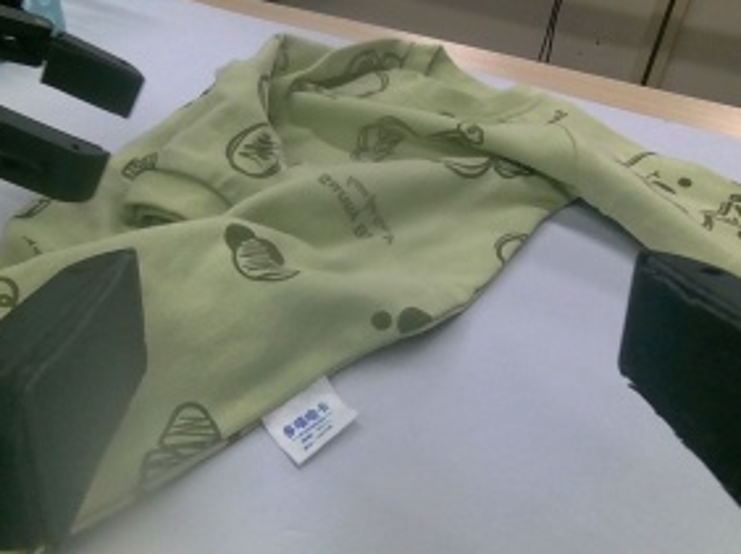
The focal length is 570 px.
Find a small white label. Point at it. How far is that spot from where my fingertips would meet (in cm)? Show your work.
Where the fingertips would meet: pixel (375, 270), depth ≈ 11.2 cm
Small white label: pixel (311, 421), depth ≈ 18.3 cm
Forward = object depth − fingertip depth = 18.3 − 11.2 = 7.1 cm
Right of the fingertips ≈ -1.5 cm
Down from the fingertips ≈ 5.3 cm
Straight-line distance = √(forward² + right² + down²) = √(7.1² + (-1.5)² + 5.3²) = 9.0 cm
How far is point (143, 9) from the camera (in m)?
0.531
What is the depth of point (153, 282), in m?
0.186
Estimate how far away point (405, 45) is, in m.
0.379
